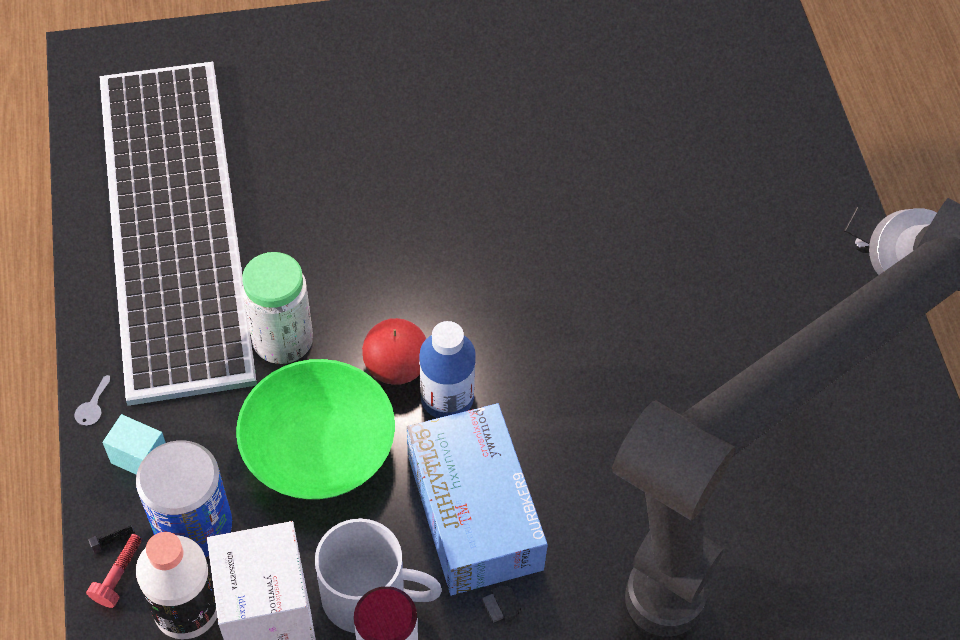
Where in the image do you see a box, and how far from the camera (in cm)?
[476,499], 138.9 cm

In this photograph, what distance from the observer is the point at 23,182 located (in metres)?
2.537

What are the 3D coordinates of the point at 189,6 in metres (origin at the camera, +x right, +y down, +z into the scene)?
(-0.536, -0.579, 2.763)

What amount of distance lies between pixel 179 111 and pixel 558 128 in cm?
42.9

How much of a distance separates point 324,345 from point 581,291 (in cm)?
27.8

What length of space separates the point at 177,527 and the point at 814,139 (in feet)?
2.768

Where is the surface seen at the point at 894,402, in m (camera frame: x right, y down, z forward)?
(0.422, 0.084, 1.525)

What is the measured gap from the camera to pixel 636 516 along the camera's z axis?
1.450 meters

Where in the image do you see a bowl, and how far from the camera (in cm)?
[315,429], 148.9 cm

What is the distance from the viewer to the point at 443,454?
4.636 feet

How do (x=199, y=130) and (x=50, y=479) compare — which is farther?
(x=50, y=479)

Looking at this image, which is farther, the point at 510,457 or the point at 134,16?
the point at 134,16

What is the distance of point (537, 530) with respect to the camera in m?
1.373

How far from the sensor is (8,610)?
2130 millimetres

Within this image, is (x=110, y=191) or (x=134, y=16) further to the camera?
(x=134, y=16)

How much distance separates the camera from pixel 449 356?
1.423 m

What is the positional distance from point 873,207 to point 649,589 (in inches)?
21.74

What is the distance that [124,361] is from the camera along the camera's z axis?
1.514 m

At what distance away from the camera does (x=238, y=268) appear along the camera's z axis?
5.178 feet
